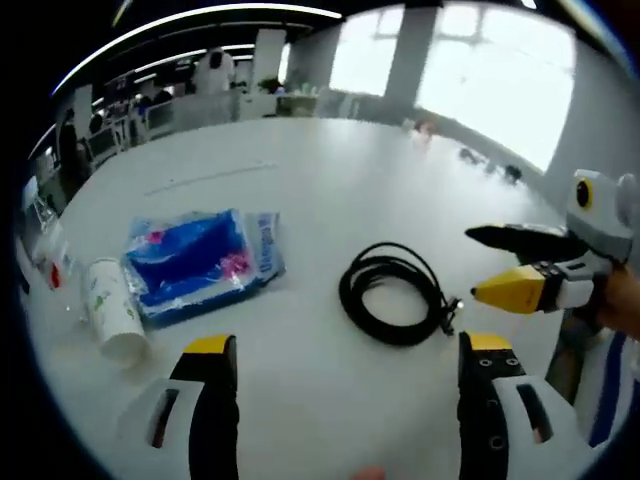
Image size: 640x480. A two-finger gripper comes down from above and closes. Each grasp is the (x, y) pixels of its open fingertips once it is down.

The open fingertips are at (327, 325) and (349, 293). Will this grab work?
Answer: No

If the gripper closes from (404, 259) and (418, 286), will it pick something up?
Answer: No

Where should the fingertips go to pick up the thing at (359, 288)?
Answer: [[387, 283], [404, 254]]

